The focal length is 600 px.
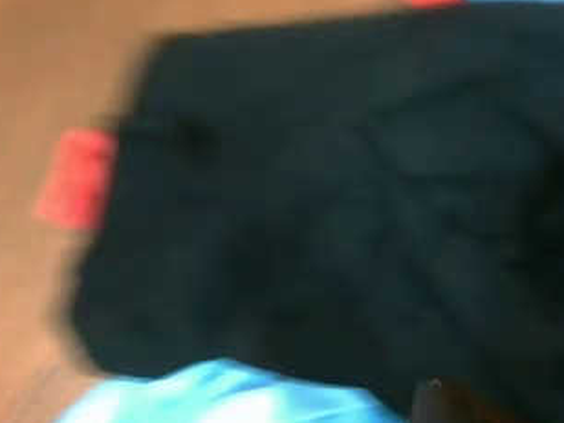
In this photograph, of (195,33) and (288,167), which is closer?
(288,167)

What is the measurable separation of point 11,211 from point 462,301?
235mm

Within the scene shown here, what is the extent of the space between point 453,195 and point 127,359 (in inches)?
5.97

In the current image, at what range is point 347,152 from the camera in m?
0.257

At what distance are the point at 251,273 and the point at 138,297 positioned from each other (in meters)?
0.051

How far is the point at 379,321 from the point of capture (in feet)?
0.813

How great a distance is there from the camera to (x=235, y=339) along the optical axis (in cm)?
25.4

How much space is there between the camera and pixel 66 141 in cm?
32.2

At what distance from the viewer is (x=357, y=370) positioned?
0.247m

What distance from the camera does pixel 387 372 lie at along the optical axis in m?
0.245

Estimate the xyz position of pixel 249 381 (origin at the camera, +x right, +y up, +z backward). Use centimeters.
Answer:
(-1.4, -7.2, -25.6)

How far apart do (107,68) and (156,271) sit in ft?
0.448

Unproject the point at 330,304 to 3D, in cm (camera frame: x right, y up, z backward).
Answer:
(1.9, -3.8, -25.1)

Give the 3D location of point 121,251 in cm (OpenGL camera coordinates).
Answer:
(-7.3, -1.8, -26.3)

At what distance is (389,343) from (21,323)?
19.1cm

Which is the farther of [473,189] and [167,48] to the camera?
[167,48]

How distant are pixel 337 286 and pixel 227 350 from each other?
5.3 centimetres

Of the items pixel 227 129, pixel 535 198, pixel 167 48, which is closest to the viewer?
pixel 535 198

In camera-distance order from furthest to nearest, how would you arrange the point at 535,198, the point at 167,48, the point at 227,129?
1. the point at 167,48
2. the point at 227,129
3. the point at 535,198

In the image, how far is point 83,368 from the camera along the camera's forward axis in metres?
0.296

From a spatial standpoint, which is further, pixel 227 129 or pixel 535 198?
pixel 227 129

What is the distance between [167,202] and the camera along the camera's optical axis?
10.44 inches

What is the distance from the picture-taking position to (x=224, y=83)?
27.9 cm
